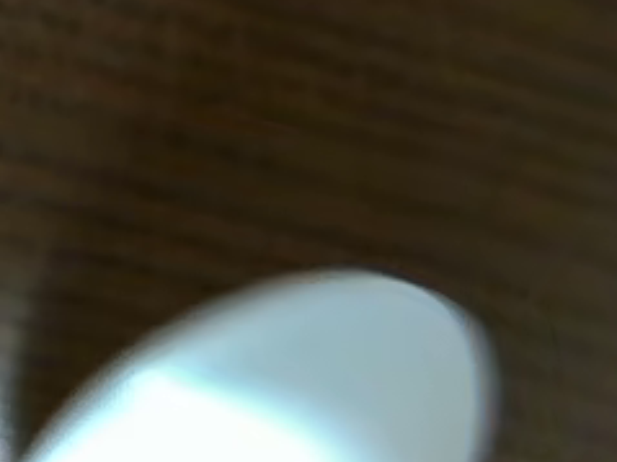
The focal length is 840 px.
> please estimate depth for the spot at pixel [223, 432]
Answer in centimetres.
About 7.5 cm.
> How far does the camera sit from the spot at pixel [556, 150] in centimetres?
About 8.1 cm.
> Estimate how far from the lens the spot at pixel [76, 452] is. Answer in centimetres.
About 7.5 cm.
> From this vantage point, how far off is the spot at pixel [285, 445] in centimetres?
About 7.7 cm.
